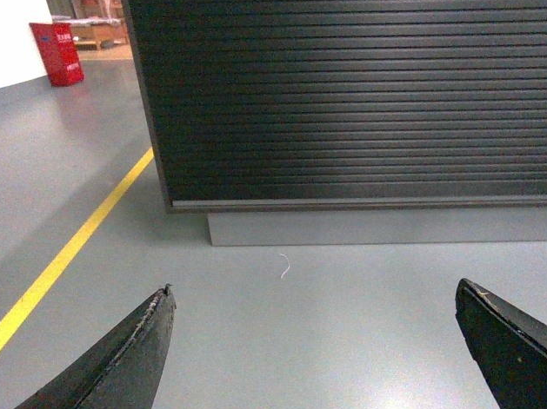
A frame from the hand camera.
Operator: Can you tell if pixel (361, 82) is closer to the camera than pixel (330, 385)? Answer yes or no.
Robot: No.
